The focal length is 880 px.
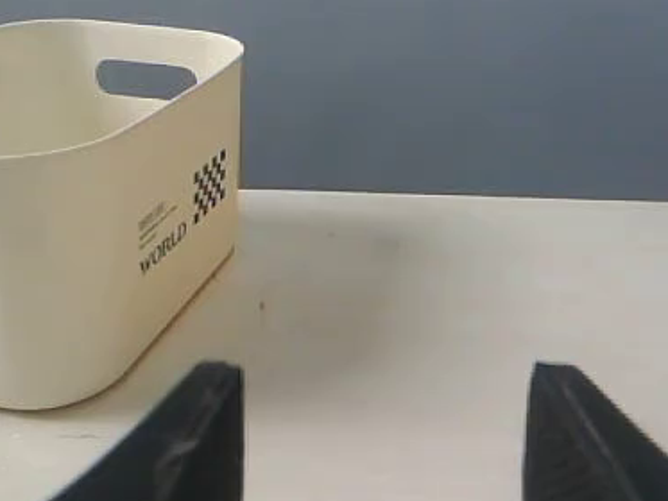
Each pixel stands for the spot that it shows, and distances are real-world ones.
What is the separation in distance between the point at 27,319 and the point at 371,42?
22.66 inches

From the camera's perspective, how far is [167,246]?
0.509m

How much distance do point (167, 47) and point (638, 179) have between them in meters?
0.588

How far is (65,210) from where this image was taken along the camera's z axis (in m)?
0.416

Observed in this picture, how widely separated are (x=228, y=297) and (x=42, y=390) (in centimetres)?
13.9

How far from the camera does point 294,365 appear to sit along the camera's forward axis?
501 mm

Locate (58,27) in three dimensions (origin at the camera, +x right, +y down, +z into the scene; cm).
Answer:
(-18.7, -15.2, 61.0)

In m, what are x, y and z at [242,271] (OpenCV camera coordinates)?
(-0.061, 0.013, 0.595)

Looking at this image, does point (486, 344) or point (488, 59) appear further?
point (488, 59)

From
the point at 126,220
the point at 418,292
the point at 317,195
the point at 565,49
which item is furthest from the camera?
the point at 565,49

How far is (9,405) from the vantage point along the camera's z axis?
0.461 metres

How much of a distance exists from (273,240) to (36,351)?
222mm

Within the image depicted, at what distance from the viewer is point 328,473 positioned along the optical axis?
424 millimetres

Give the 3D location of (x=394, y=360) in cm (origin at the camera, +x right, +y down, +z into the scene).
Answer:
(3.5, 6.2, 50.4)

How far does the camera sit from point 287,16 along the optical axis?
0.914m

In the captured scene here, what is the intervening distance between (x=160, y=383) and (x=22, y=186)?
141 mm

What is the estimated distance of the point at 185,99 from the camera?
488 mm

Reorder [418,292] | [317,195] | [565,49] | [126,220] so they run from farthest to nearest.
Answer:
[565,49], [317,195], [418,292], [126,220]

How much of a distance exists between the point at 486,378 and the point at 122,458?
1.352ft

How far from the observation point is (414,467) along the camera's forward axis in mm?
427

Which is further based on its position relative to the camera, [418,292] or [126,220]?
[418,292]

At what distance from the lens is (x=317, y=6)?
90.5 centimetres

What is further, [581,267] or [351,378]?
[581,267]
